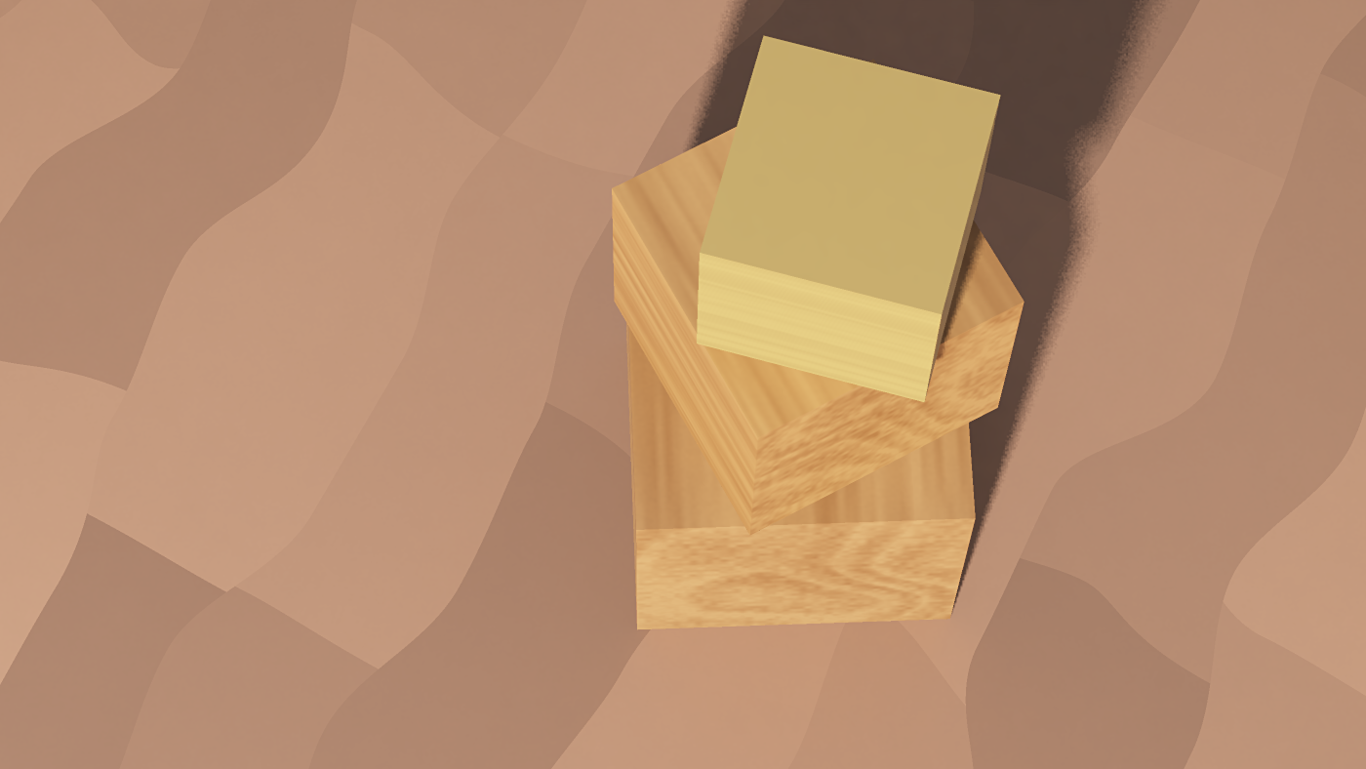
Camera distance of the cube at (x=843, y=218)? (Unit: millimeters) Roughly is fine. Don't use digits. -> four hundred forty millimetres
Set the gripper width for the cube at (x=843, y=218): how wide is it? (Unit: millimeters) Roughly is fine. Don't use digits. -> twenty-nine millimetres
